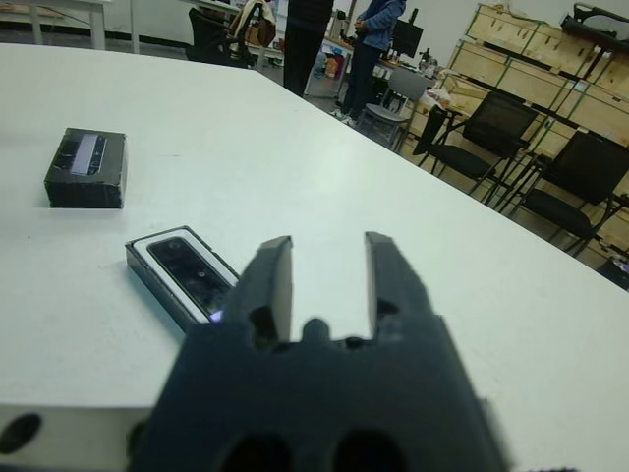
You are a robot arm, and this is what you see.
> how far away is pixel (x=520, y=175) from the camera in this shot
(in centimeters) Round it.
Close to 222 cm.
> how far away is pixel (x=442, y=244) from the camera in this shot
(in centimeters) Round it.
Close to 41 cm.
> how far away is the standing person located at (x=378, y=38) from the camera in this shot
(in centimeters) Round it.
Close to 248 cm.
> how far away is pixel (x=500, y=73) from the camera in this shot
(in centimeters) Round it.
Close to 256 cm.
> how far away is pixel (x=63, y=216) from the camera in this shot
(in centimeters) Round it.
Close to 24 cm.
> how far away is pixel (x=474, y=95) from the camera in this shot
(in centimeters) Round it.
Close to 268 cm.
